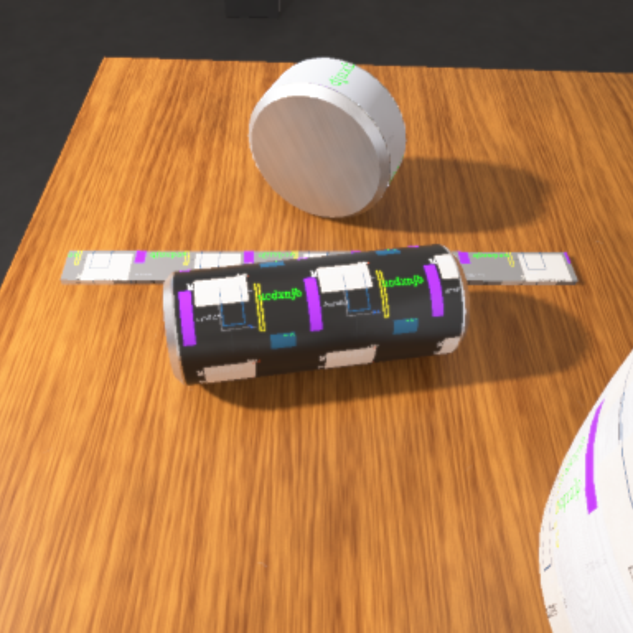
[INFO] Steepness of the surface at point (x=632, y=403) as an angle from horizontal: 88 degrees
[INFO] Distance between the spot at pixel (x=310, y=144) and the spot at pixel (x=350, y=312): 0.110 m
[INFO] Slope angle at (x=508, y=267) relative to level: 0 degrees
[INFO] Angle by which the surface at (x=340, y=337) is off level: 63 degrees
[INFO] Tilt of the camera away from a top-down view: 37 degrees
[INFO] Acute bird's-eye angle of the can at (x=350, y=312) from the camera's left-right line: 10 degrees
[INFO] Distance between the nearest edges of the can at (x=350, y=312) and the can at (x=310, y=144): 0.044 m
